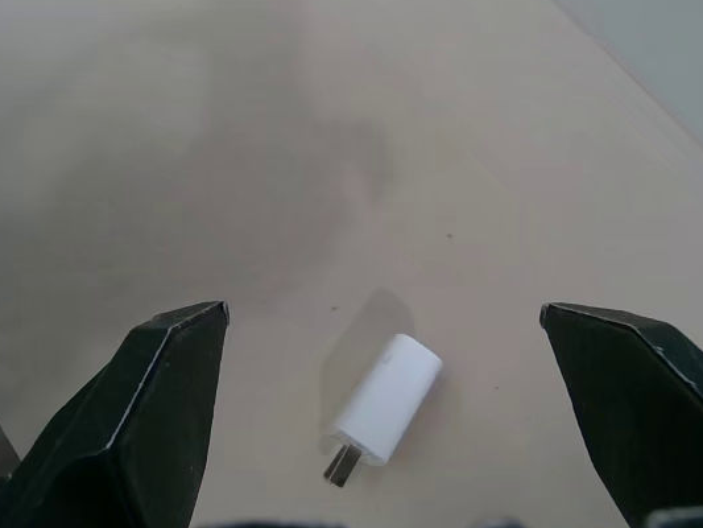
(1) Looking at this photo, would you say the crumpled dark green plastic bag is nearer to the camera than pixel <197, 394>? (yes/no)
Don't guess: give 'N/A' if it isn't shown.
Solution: N/A
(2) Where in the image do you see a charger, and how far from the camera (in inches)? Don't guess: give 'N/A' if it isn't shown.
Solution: <388, 396>, 7.3 inches
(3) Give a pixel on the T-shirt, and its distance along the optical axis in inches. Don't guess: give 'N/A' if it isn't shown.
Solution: N/A
